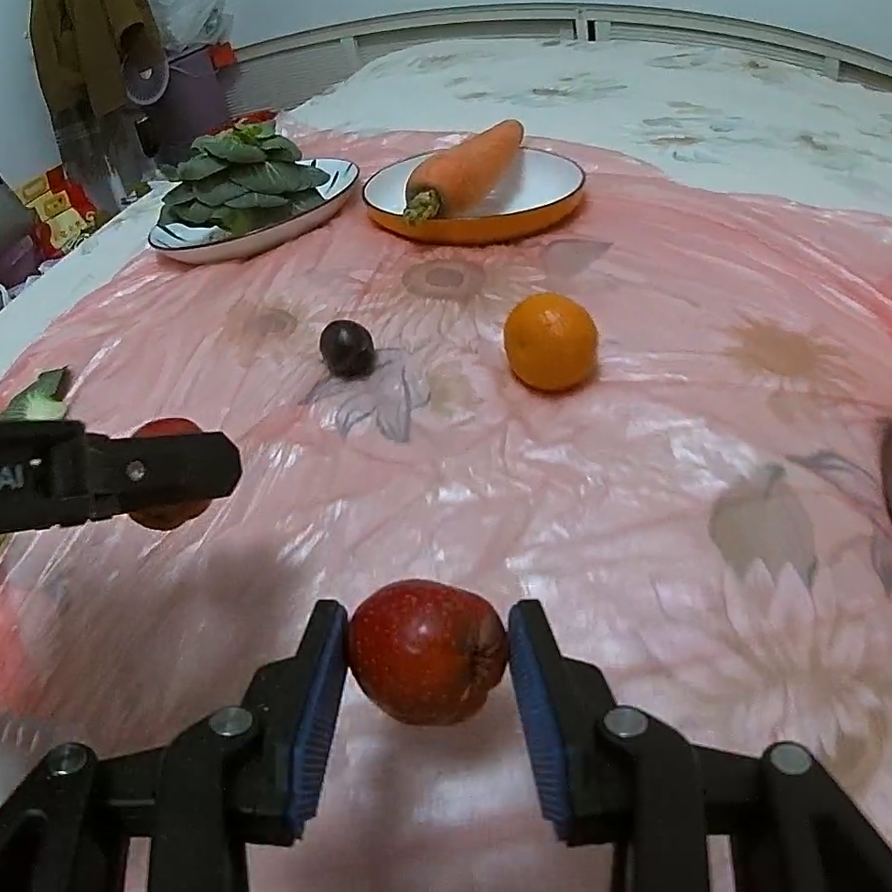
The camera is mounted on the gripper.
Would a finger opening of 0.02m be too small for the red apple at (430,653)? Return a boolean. true
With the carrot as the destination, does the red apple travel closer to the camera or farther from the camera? farther
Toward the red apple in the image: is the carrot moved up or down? down
